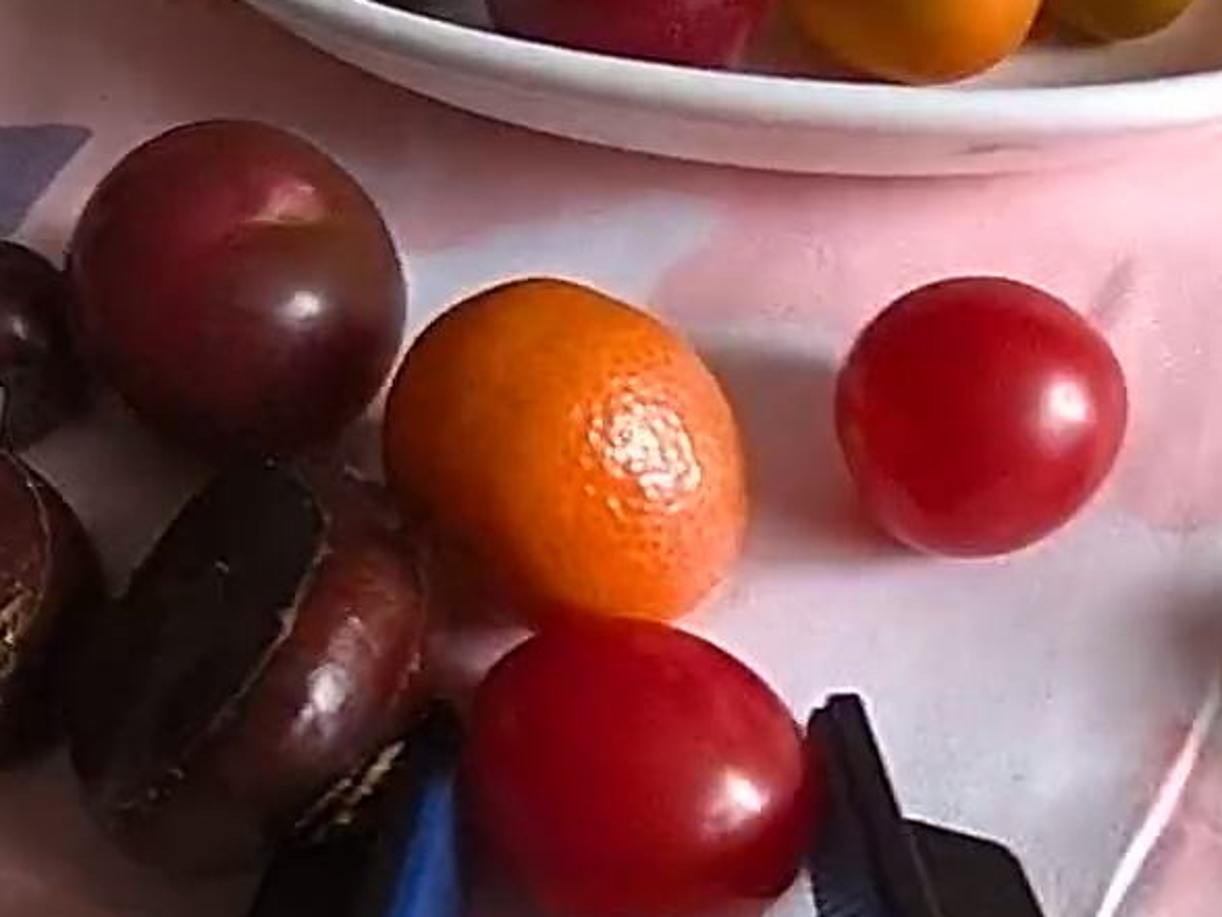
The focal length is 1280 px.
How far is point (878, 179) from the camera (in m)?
0.178
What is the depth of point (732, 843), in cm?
10.2
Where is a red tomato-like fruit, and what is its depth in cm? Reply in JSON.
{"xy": [977, 402], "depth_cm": 12.8}
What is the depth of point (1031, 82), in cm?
18.5
